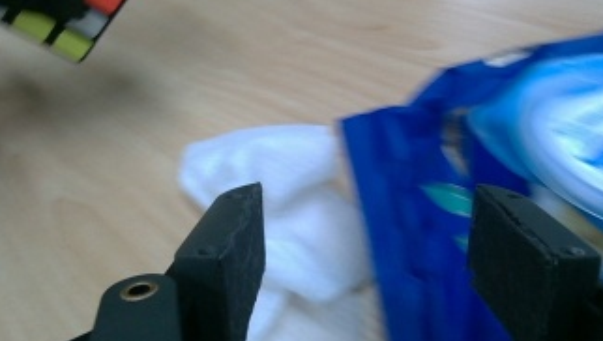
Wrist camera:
1. What distance is the crumpled white wipe seen at column 283, row 190 from the camera at? A rough figure will do.
Approx. 20 centimetres.
2. What's farther from the viewpoint: pixel column 293, row 115 or pixel column 338, row 178?
Pixel column 293, row 115.
3. Pixel column 545, row 152 or pixel column 264, row 124, which one's closer?
Pixel column 545, row 152.
4. From where this photo was taken, how far away is pixel column 178, row 102? A rough figure will do.
Approx. 27 centimetres.
5. How far are pixel column 293, row 115 and the crumpled white wipe seen at column 283, row 190 from each other? A rough figure will do.
Approx. 6 centimetres.
6. Report the depth value at pixel column 250, row 88. A rough figure will do.
Approx. 27 centimetres.
7. I want to know how far pixel column 551, row 233 is from the camera. A rough figure will do.
Approx. 7 centimetres.
8. Measure pixel column 178, row 102 to pixel column 338, row 178, straight line. A rough figure will do.
Approx. 13 centimetres.
